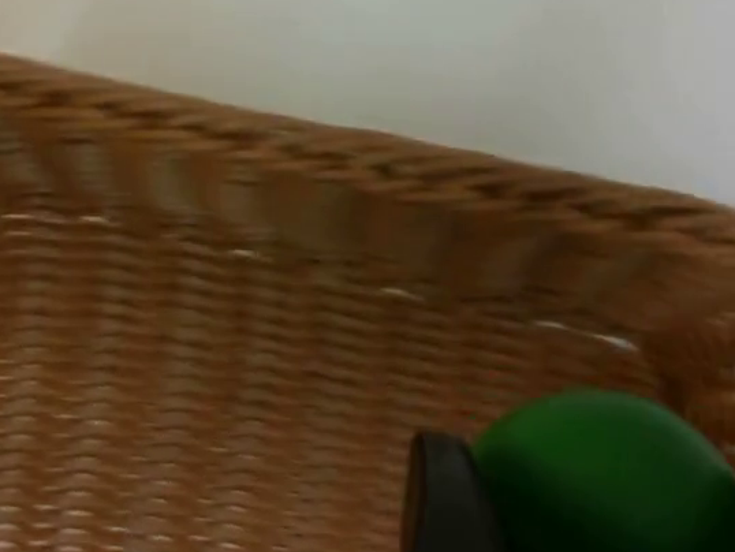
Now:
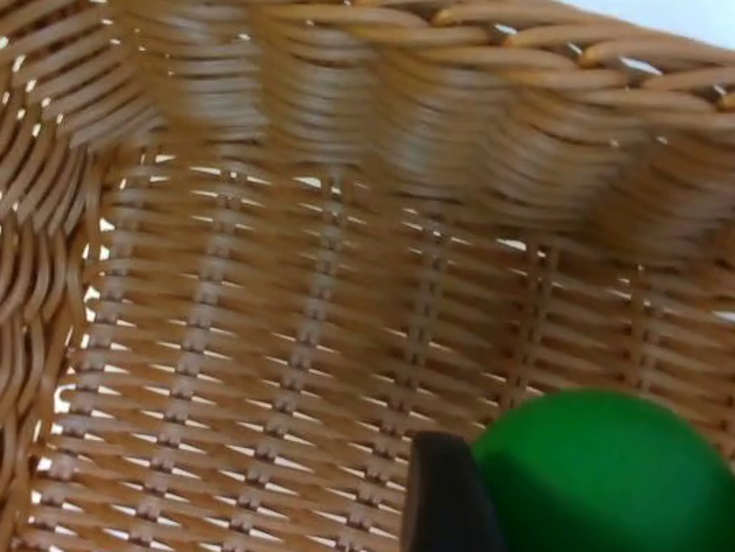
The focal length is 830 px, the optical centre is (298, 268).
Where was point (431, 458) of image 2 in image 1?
on the gripper
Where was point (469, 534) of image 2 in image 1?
on the gripper
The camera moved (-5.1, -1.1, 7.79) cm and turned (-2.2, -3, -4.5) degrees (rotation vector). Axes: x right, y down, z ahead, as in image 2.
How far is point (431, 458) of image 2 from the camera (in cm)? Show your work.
In image 1: it moves with the camera, so can't triangulate
Estimated depth ≈ 10.8 cm
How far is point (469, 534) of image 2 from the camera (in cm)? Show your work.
In image 1: it moves with the camera, so can't triangulate
Estimated depth ≈ 9.1 cm
